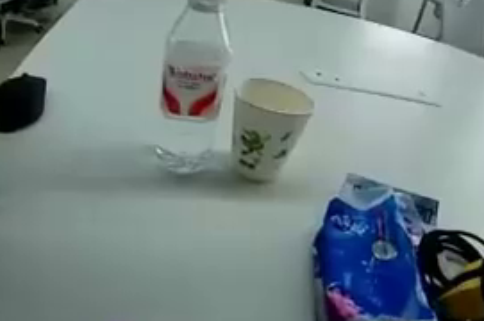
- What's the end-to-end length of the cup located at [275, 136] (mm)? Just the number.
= 95
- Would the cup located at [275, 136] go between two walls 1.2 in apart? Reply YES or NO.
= NO
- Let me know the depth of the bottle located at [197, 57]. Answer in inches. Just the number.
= 10.9
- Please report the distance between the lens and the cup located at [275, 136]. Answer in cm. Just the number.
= 32.4
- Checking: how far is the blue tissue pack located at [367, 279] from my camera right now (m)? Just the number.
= 0.263
